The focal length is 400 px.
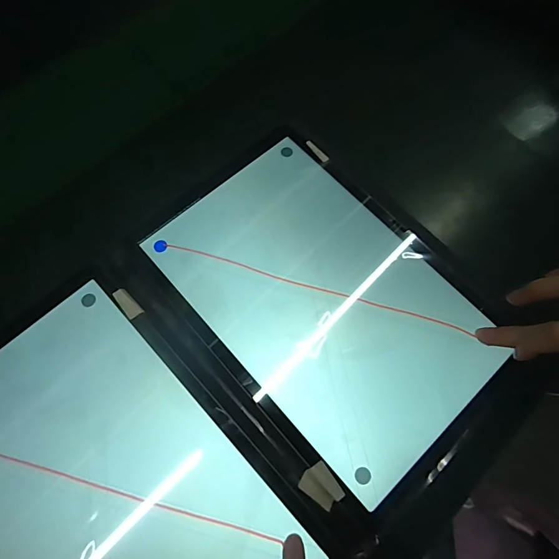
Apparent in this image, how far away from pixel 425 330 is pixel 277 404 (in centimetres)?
11.2

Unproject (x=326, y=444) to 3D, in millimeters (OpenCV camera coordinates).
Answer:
(29, 103, 248)

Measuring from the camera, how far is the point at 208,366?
263mm

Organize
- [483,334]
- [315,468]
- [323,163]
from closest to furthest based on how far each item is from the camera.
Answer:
[315,468] → [483,334] → [323,163]

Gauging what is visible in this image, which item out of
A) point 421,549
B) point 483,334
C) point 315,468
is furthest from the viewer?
point 421,549

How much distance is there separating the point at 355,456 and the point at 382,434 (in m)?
0.022

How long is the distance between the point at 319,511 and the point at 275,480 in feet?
0.104

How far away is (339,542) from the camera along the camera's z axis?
23.2 centimetres

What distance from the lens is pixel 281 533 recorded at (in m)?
0.229

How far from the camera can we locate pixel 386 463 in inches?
9.64

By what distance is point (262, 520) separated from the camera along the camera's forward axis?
0.759 ft

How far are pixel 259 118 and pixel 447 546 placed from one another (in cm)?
47.9

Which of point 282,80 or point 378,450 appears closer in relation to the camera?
point 378,450

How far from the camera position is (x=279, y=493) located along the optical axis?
0.238 m

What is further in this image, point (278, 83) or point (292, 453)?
point (278, 83)

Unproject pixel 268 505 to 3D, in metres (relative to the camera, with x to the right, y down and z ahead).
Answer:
(-0.006, 0.133, 0.235)

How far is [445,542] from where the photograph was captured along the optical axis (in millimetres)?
396

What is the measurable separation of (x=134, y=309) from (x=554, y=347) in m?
0.261

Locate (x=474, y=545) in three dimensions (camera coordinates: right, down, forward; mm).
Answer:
(190, 259, 387)

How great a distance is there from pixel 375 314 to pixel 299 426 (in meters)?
0.091

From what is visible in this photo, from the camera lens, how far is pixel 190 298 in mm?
277

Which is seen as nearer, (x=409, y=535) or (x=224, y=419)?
(x=224, y=419)

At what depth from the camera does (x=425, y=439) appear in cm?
25.2
